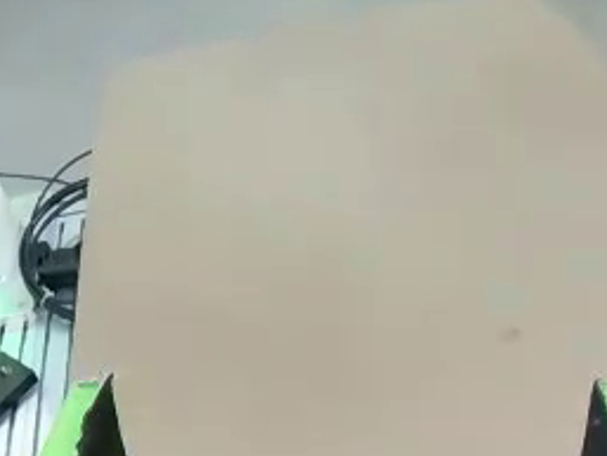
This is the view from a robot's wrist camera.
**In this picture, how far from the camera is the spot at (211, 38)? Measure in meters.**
I'd estimate 3.035 meters.

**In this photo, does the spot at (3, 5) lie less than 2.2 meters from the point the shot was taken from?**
no

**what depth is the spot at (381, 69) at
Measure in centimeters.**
98.9 centimeters from the camera.

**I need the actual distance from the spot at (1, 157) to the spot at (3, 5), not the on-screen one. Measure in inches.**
They're about 52.2 inches apart.

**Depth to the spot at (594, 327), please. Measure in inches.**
Estimated at 25.5 inches.

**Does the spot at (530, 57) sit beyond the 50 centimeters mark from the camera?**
yes

